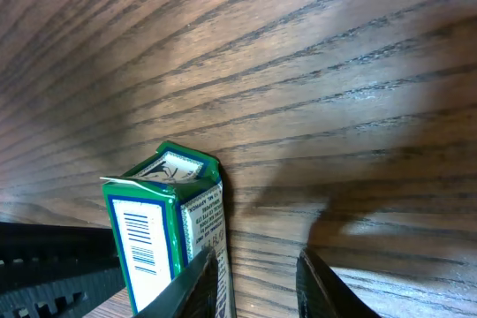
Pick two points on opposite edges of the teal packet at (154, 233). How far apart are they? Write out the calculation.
Actual size ≈ 3.6 cm
Edge pixels: (114, 238), (224, 226)
Size in the image = √((224 − 114)² + (238 − 226)²) = 111 px
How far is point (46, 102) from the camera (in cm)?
14.3
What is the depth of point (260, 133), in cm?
9.3
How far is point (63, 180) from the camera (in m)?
0.16
